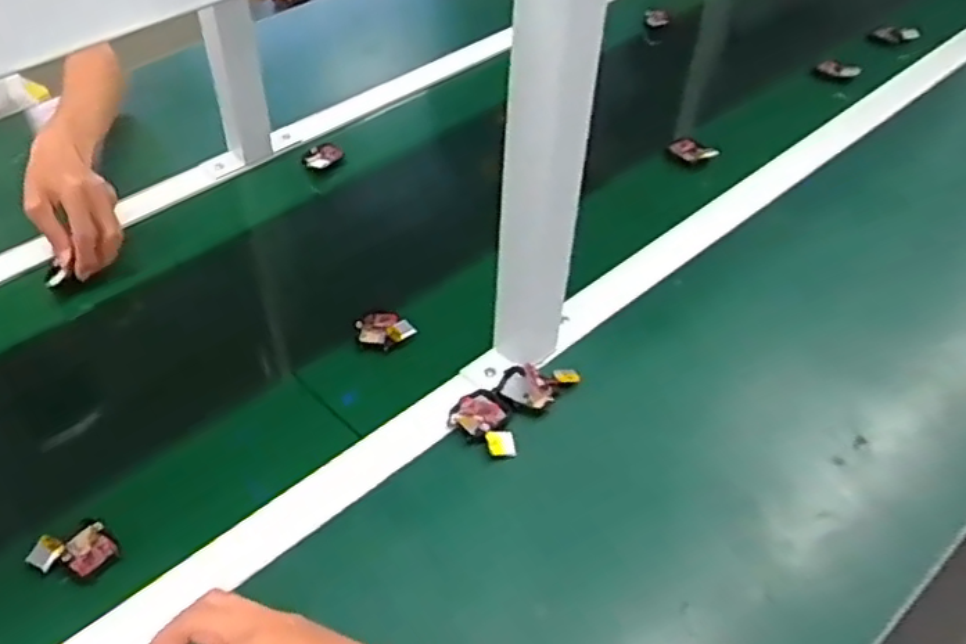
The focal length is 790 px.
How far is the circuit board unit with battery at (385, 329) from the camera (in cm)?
71.0
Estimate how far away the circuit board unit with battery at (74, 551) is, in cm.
56.3
